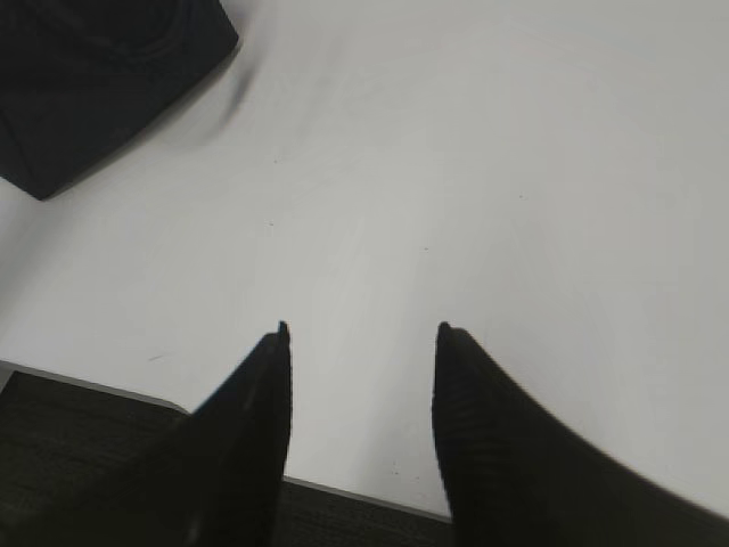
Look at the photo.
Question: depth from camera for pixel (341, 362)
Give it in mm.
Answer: 352

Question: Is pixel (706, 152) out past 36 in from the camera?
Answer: no

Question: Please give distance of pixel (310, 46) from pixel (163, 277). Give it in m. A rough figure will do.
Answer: 0.27

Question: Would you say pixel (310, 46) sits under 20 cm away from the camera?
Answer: no

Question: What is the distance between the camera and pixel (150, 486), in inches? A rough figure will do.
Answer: 3

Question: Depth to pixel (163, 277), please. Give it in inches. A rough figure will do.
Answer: 15

